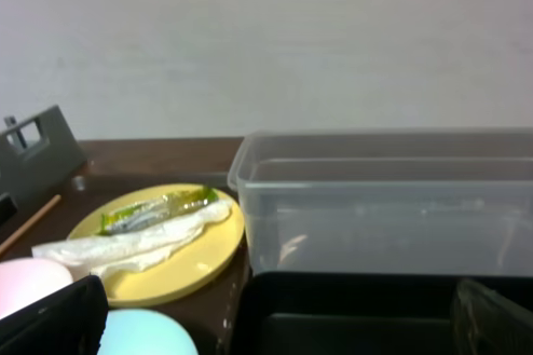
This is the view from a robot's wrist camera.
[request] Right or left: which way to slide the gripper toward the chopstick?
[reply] left
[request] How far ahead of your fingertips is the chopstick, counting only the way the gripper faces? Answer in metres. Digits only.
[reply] 0.245
